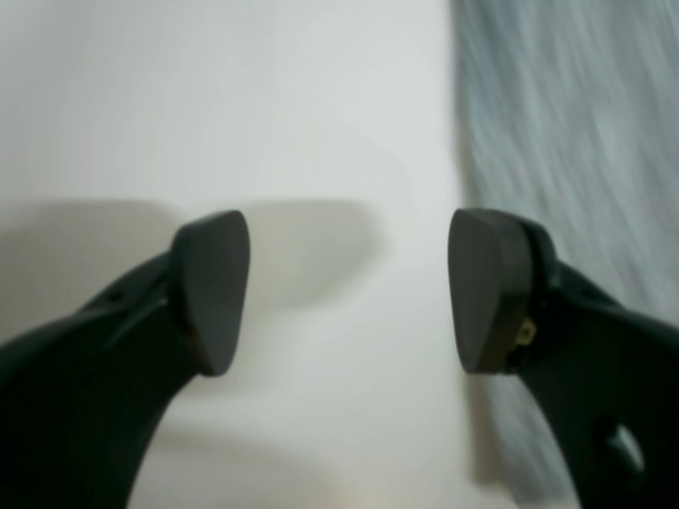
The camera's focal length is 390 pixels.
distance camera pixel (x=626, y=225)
129 millimetres
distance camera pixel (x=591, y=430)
67 millimetres
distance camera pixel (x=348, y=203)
144 millimetres
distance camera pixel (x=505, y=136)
129 millimetres
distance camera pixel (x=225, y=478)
187 millimetres
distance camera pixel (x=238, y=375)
171 millimetres
